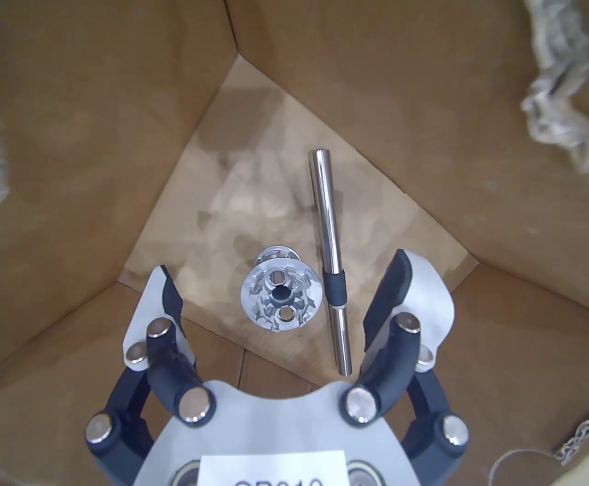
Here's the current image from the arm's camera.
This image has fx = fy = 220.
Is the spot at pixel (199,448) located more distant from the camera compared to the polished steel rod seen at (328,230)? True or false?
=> False
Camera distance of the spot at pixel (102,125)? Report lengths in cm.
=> The camera is separated from the spot at pixel (102,125) by 8.9 centimeters.
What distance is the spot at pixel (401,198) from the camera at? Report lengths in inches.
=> The estimated depth of the spot at pixel (401,198) from the camera is 8.0 inches.
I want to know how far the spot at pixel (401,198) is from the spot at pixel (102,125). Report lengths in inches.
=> In the real scene, the spot at pixel (401,198) and the spot at pixel (102,125) are separated by 8.5 inches, point to point.
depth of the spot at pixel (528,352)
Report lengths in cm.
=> The spot at pixel (528,352) lies at roughly 15.5 centimeters from the camera.
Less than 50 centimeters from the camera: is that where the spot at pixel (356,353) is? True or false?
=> True
